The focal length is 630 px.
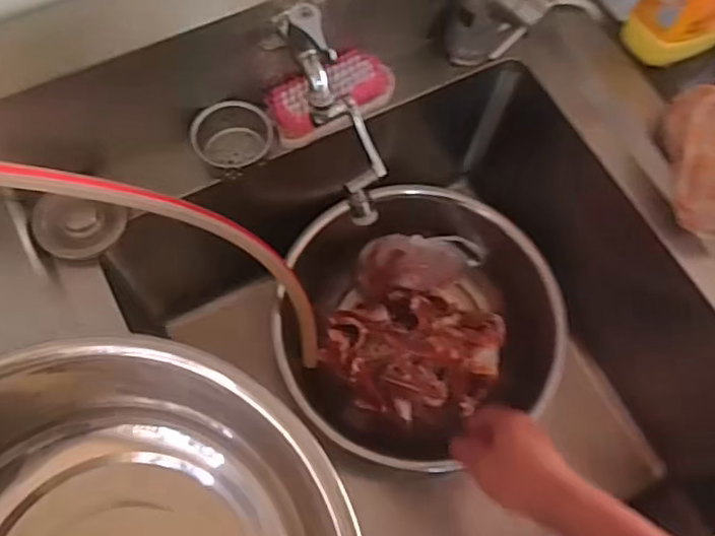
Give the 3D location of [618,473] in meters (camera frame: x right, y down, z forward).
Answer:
(0.356, 0.281, 0.856)

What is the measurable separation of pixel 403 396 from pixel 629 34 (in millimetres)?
496

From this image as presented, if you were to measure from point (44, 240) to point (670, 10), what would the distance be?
657 millimetres

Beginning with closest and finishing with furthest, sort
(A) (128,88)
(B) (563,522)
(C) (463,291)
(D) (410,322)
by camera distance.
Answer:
(B) (563,522) < (A) (128,88) < (D) (410,322) < (C) (463,291)

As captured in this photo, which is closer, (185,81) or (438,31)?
(185,81)

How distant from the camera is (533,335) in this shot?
87.1cm

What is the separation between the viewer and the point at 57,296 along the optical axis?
1.856ft

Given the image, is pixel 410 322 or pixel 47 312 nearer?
pixel 47 312

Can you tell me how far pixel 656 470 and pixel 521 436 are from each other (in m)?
0.414

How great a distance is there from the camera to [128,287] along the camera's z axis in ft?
2.289

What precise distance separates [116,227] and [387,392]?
374mm

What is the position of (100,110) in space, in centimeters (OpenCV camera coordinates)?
(-25.4, -15.6, 61.6)

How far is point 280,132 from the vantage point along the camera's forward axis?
0.632 m

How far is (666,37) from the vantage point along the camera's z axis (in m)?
0.658

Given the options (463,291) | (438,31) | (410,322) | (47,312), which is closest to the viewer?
(47,312)

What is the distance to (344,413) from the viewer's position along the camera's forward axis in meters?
0.803

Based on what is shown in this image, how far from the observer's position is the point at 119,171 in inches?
25.78

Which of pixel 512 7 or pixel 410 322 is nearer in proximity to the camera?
pixel 512 7

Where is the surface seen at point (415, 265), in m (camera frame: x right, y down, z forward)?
(0.072, -0.003, 0.772)

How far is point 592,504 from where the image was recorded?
0.436 m

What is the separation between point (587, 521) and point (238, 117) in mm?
467

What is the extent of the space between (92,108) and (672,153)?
574 mm

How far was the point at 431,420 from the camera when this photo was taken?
31.60 inches
